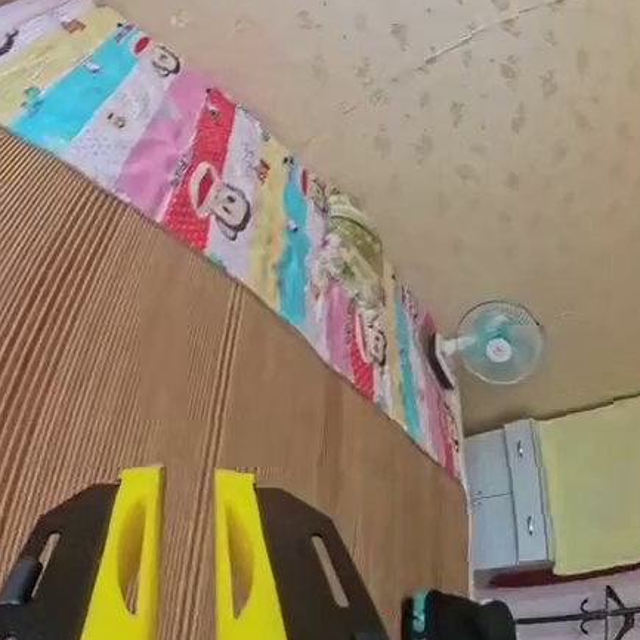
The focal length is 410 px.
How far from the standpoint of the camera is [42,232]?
52.4 centimetres

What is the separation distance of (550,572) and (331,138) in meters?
2.582

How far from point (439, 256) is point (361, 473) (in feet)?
3.611

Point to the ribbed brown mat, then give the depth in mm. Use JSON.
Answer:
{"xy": [68, 348], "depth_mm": 484}

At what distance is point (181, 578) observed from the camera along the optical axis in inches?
18.57

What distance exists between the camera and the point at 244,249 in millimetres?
945

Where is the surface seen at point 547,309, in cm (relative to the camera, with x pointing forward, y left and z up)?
(196.1, -109.6, 12.7)

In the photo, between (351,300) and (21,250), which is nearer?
(21,250)

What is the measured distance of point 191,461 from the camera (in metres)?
0.578

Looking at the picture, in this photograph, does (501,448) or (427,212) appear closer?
(427,212)

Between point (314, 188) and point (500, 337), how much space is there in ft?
3.017

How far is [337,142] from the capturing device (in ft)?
4.686

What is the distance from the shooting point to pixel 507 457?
2463 mm

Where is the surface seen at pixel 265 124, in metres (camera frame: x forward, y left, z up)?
(1.364, 0.139, 0.654)

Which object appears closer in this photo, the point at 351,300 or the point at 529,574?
the point at 351,300

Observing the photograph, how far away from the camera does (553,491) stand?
90.54 inches

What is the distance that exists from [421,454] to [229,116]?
3.940 feet

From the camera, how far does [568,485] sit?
228.1cm
